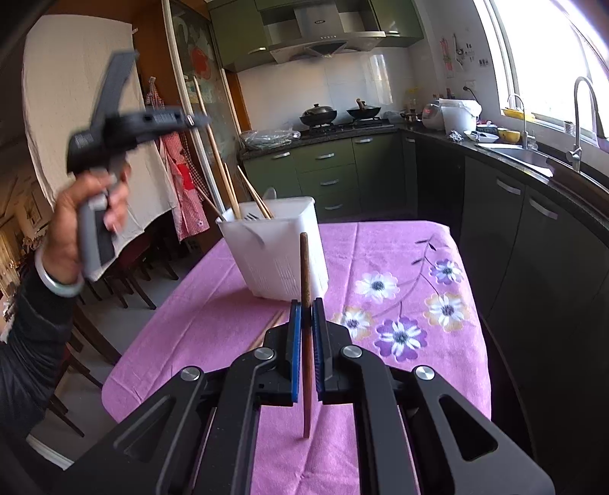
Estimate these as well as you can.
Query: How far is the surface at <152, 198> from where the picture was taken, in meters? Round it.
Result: 1.17 m.
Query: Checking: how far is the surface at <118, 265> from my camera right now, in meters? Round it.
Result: 1.41 m.
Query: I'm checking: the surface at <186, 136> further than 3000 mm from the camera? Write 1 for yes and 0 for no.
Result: 0
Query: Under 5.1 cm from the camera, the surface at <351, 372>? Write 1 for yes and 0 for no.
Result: 0
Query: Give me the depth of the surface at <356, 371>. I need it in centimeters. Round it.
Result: 7 cm.
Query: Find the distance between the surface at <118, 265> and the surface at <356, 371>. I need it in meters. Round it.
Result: 1.98 m.
